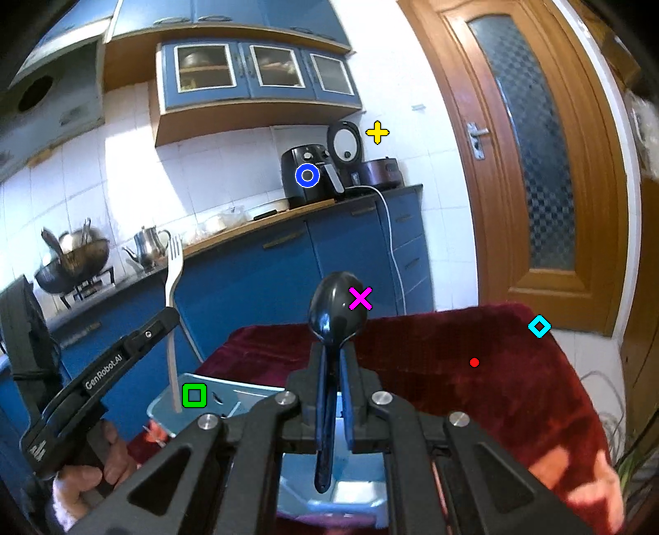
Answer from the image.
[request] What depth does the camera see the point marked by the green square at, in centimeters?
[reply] 19.9
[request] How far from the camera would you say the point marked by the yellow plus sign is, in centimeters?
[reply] 125.5
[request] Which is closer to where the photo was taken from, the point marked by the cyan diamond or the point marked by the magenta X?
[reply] point marked by the magenta X
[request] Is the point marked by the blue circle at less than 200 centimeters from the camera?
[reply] Yes
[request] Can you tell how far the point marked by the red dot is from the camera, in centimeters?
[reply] 26.2
